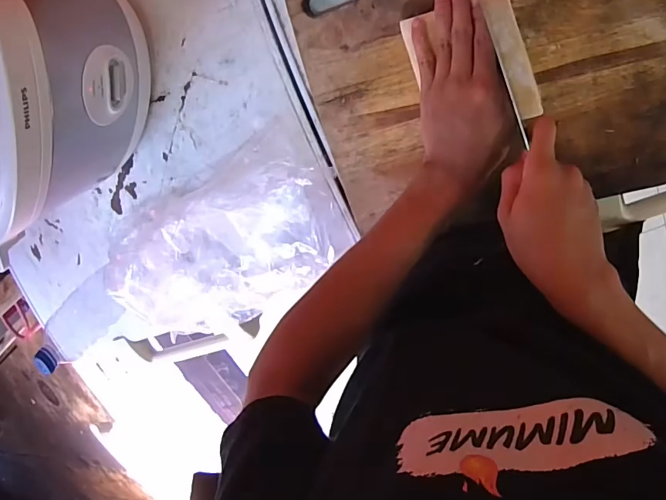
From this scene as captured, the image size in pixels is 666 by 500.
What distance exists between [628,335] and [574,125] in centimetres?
21.8

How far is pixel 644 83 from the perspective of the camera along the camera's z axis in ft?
1.168

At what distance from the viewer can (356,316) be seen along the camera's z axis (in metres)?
0.395

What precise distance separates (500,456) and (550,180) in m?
0.197

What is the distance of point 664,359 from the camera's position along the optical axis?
0.283 meters

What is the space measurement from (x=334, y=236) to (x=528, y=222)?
0.863 ft

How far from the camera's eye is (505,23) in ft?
1.144

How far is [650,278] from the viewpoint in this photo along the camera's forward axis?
1327mm

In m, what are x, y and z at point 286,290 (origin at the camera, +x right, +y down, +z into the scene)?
(-0.059, 0.049, 0.583)

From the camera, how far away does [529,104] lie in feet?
1.219

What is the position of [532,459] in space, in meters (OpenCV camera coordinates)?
(0.093, 0.109, 0.210)

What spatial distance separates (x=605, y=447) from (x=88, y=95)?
0.514 m

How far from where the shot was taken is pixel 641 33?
338mm

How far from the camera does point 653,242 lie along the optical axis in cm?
125.3

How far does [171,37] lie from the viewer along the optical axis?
514 mm

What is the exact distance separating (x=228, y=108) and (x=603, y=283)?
42.9 centimetres

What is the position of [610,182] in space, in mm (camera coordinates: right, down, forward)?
(279, -69, 419)
